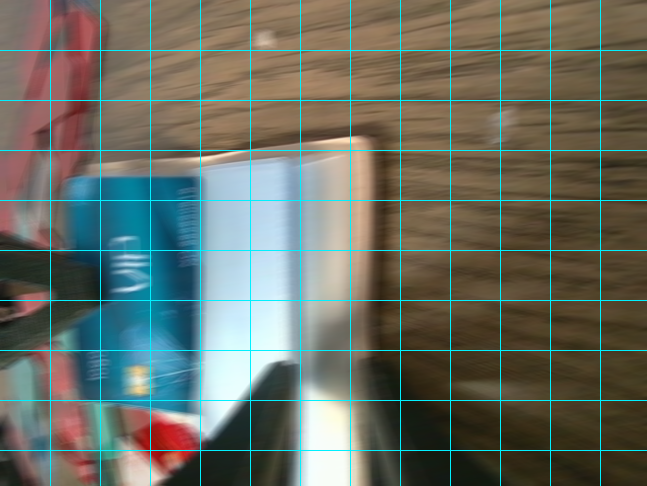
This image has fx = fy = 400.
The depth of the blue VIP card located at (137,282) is 139 millimeters.
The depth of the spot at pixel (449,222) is 83 millimeters.
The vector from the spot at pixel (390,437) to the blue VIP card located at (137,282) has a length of 109 millimeters.
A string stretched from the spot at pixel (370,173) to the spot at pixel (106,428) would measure 223 millimeters.
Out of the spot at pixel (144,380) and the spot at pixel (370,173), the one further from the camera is the spot at pixel (144,380).
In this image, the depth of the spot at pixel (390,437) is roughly 64 millimeters.
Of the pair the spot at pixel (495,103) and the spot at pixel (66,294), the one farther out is the spot at pixel (66,294).
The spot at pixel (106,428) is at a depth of 222 millimeters.
